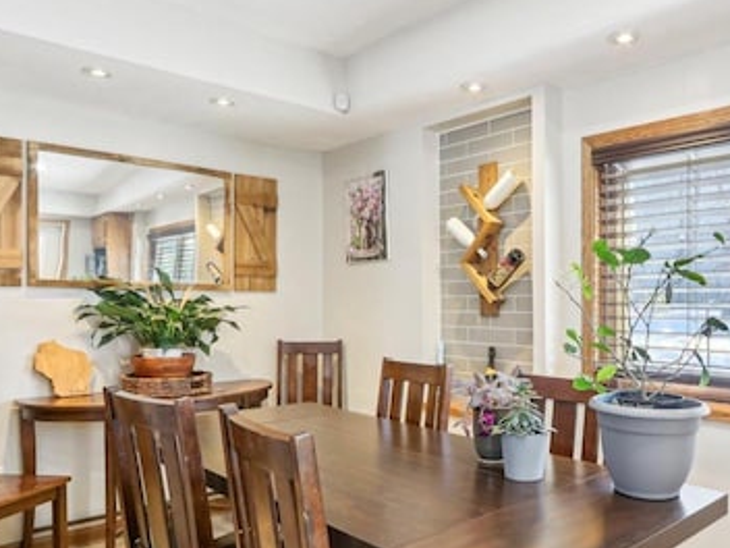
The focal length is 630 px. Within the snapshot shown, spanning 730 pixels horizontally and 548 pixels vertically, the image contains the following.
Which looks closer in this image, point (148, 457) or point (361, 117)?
point (148, 457)

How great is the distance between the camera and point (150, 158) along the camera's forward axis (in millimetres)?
3804

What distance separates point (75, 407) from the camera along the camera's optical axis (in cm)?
312

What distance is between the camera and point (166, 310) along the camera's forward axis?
11.4 feet

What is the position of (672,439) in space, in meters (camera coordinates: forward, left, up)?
(1.41, -0.73, -0.39)

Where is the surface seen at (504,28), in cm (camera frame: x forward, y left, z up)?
(266, -60, 103)

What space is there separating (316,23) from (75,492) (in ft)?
8.86

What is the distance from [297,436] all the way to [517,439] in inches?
26.8

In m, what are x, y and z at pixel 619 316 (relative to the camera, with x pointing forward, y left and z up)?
(2.74, -1.15, -0.19)

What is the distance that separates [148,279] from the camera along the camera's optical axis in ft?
12.2

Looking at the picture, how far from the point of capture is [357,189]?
4.14 meters

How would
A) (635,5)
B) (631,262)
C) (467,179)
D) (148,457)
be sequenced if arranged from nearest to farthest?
(631,262), (148,457), (635,5), (467,179)

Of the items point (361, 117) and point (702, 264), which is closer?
point (702, 264)

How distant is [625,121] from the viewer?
2.66 metres

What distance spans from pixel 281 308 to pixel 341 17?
6.25 feet

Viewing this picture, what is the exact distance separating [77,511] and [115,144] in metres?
1.96

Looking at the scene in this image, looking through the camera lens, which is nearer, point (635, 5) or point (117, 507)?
point (635, 5)

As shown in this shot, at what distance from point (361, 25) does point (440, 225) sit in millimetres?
1130

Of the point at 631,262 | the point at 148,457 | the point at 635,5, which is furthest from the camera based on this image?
the point at 635,5

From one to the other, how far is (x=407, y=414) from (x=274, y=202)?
2.12 m

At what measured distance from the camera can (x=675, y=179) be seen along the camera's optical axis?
2.56 metres

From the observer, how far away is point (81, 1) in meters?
2.82

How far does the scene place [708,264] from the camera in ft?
7.93
